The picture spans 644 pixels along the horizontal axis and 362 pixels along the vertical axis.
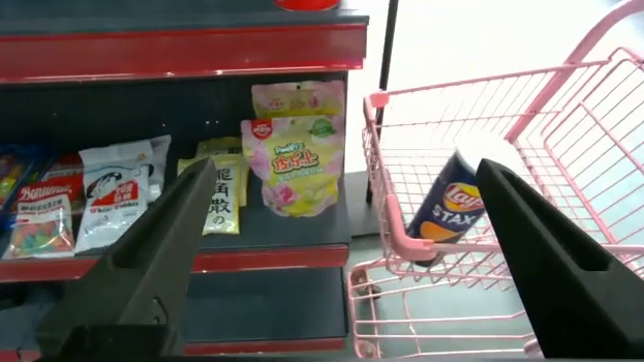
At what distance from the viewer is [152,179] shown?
68.8 centimetres

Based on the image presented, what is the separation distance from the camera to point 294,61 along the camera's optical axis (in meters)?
0.31

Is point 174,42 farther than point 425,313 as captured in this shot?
No

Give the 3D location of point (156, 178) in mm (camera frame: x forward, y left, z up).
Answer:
(695, 345, 5)

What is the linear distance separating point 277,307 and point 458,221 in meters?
0.67

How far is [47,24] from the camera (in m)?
0.29

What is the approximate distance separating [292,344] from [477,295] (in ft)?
2.04

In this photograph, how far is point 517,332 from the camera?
103.1cm

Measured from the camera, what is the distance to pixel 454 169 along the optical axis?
1.195 feet

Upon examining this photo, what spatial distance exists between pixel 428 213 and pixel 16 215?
0.79 m

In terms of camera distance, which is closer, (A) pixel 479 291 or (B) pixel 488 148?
(B) pixel 488 148

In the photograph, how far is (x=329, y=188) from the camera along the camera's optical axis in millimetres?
638

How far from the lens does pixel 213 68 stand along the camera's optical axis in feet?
1.02

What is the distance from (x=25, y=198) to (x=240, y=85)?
47.2 cm

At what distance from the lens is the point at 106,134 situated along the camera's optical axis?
2.498ft

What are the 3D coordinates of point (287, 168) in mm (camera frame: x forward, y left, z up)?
(584, 60, 22)

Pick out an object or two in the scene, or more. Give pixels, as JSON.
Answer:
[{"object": "pink wire cart", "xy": [485, 295]}]

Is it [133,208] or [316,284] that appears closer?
[133,208]
